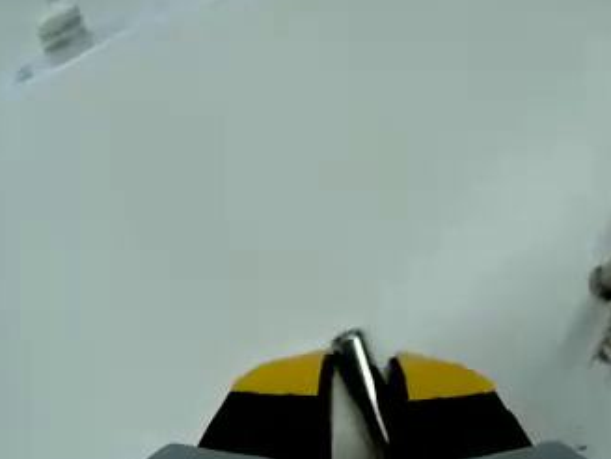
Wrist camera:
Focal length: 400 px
Q1. Report the point-to-point distance between the metal pin at (353, 359) and the spot at pixel (138, 245). Roughly is fine. Say it as you would aloud.
A1. ten centimetres

Q2. From where this photo was taken, how far away is the spot at pixel (200, 387)? Roughly is fine. Say it as you would aloud.
A2. thirteen centimetres

Q3. Does the metal pin at (353, 359) appear closer to the camera than the spot at pixel (209, 99) in this picture? Answer yes or no.
A3. yes

Q4. Tell which is farther away: the spot at pixel (244, 260) or the spot at pixel (481, 361).
A4. the spot at pixel (244, 260)

Q5. distance camera the spot at pixel (535, 303)
Roughly is fine. Say it as you would aloud.
A5. thirteen centimetres

